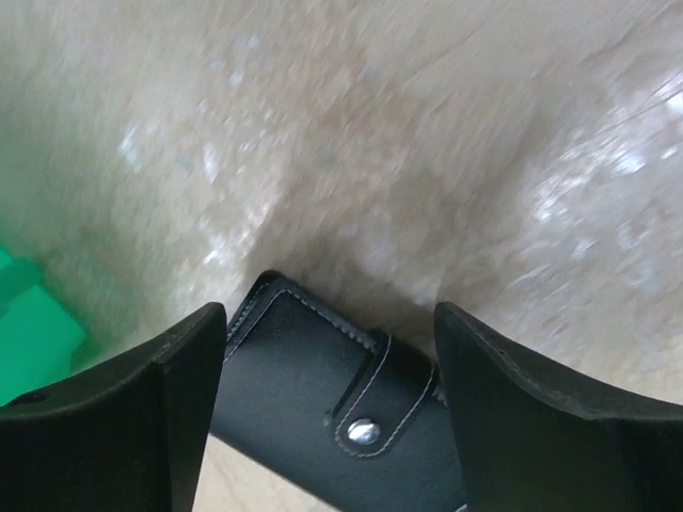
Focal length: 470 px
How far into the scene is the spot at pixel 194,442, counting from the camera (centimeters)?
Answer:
It's roughly 11.4 cm from the lens.
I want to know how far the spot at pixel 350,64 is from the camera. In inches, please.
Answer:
Approximately 4.9 in.
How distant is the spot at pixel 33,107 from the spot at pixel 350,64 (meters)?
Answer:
0.102 m or so.
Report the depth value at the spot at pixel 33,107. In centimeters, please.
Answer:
About 14.5 cm from the camera.
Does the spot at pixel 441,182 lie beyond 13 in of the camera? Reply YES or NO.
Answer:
NO
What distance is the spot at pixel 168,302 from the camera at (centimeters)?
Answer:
Depth: 16.9 cm.
